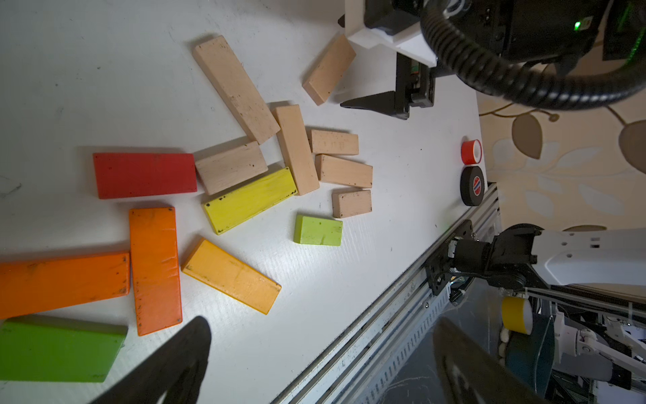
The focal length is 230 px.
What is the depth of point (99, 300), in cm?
15.2
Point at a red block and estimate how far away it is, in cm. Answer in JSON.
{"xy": [131, 174], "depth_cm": 16.1}
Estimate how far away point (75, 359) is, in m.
0.15
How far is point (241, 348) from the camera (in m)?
0.22
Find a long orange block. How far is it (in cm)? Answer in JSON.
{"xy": [153, 232], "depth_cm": 16.9}
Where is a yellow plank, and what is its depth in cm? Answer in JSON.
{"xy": [216, 268], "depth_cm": 19.5}
